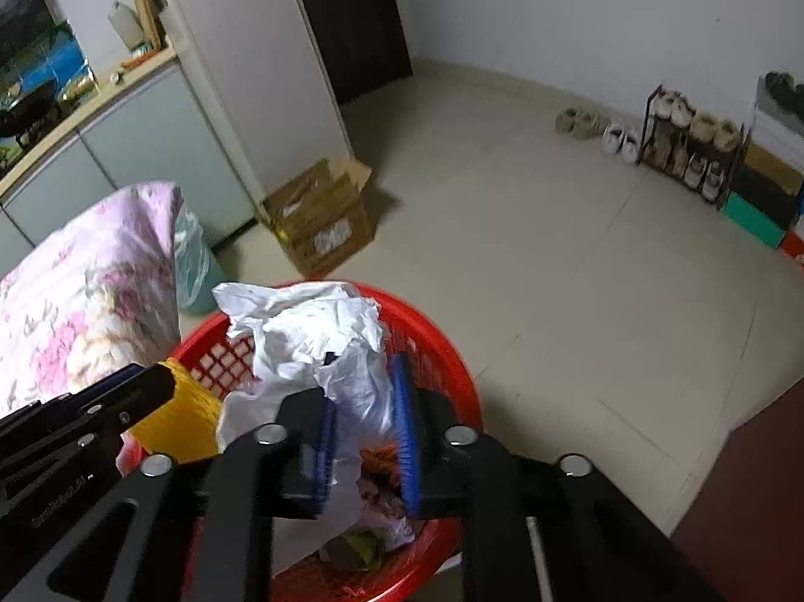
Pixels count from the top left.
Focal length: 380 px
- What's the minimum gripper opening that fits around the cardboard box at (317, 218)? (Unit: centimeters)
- 29.7 centimeters
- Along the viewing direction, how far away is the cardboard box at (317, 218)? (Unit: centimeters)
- 105.3 centimeters
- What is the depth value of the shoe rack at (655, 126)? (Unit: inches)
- 39.9 inches
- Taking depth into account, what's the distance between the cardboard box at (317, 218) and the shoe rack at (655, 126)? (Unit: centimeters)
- 129.4 centimeters
